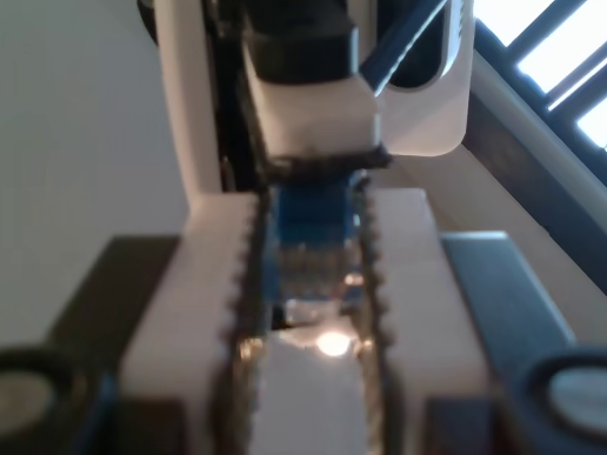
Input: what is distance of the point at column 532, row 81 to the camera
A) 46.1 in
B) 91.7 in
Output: B
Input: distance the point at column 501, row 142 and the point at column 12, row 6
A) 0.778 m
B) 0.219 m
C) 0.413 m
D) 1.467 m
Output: D
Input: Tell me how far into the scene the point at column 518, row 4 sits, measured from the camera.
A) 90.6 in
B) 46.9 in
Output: A
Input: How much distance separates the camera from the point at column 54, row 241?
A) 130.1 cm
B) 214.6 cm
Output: A
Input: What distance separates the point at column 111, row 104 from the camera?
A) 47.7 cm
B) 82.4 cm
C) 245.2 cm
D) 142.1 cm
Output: D
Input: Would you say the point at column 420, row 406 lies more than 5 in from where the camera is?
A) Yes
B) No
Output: B
